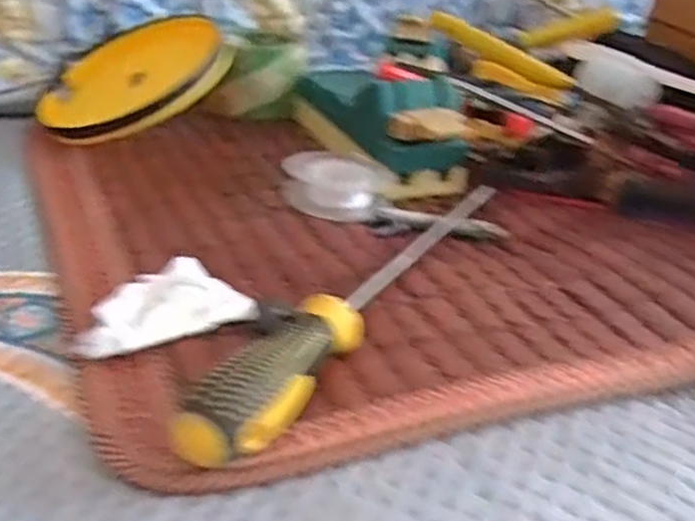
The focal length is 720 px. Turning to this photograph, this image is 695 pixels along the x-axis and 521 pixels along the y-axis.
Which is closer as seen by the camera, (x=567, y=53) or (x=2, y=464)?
(x=2, y=464)

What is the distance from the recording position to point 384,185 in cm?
46.8

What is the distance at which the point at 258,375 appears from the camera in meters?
0.253

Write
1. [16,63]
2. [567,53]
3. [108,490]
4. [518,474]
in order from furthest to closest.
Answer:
[567,53] > [16,63] > [518,474] > [108,490]

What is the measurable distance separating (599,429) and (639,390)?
0.039 metres

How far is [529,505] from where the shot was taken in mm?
263

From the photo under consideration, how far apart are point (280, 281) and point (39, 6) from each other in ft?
1.277

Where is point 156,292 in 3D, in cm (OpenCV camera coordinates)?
(-9.2, 1.5, 32.9)

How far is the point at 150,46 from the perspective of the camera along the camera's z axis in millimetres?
583

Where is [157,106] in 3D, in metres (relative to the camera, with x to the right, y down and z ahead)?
(-0.138, -0.109, 0.501)

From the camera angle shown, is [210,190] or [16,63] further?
[16,63]

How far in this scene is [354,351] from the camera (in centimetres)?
31.3

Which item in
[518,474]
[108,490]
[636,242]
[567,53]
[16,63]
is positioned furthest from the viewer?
[567,53]

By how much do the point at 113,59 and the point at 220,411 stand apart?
17.35 inches

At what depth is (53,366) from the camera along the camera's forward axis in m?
0.298

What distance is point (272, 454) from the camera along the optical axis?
26.1 cm

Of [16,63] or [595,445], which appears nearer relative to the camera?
[595,445]

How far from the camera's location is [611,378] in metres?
0.327

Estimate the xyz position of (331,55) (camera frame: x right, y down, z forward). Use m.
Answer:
(-0.021, -0.200, 0.719)

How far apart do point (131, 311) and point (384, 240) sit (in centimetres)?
15.8

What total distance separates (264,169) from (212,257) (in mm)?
126

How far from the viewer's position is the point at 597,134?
521 mm

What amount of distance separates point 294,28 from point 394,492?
0.526m
